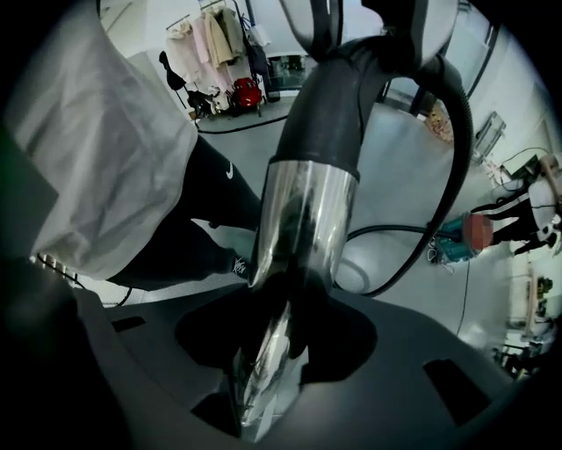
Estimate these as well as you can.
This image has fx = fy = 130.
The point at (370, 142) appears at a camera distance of 112.5 centimeters.
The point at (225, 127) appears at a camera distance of 152.6 centimeters.
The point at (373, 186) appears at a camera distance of 94.1 centimeters.
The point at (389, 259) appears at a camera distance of 73.5 centimeters.
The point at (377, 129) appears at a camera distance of 119.7 centimeters.
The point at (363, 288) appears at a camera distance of 70.5 centimeters.
